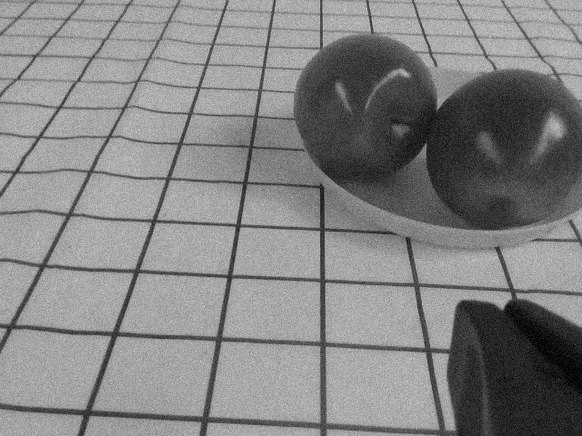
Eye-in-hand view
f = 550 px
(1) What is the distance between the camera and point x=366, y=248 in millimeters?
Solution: 307 mm
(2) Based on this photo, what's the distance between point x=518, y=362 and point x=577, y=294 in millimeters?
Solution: 227 mm
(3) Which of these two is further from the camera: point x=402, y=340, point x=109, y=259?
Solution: Point x=109, y=259
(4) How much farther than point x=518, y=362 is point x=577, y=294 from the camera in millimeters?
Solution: 197 mm
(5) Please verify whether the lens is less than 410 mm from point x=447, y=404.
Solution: Yes
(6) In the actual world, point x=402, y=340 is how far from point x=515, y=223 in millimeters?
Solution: 89 mm
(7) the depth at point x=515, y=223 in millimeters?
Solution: 289 mm
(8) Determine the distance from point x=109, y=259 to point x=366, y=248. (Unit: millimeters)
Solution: 141 mm
